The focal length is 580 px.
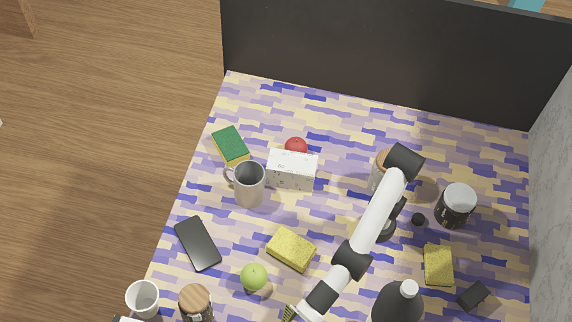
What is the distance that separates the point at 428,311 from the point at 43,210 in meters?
1.621

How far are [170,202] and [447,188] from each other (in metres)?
1.281

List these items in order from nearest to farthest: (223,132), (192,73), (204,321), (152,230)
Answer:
(204,321) → (223,132) → (152,230) → (192,73)

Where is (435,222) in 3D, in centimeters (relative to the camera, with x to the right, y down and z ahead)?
(37.7, 15.4, 146.6)

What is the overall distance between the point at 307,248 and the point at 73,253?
1209 millimetres

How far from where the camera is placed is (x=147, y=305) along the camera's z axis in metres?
1.306

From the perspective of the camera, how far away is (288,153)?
4.829ft

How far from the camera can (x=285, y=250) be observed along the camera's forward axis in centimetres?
136.1

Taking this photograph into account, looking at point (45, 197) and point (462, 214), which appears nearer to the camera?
point (462, 214)

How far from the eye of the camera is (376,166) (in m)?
1.420

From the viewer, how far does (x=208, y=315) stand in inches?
48.26

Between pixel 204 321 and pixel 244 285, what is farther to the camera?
pixel 244 285

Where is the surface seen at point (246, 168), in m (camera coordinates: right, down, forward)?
(-0.099, 0.020, 1.444)

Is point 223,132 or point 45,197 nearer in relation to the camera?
point 223,132

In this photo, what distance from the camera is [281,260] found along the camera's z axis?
1.374 metres

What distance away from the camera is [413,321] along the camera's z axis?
107.2cm

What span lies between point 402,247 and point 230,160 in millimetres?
486

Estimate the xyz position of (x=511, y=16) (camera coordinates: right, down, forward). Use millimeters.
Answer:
(522, -336, 1347)

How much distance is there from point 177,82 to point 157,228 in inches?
30.25

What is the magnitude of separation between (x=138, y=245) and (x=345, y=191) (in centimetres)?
105.9

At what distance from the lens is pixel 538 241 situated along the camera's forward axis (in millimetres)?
1384

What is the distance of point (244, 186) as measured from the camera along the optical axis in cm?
137.9

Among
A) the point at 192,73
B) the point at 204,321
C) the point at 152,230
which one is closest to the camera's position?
the point at 204,321
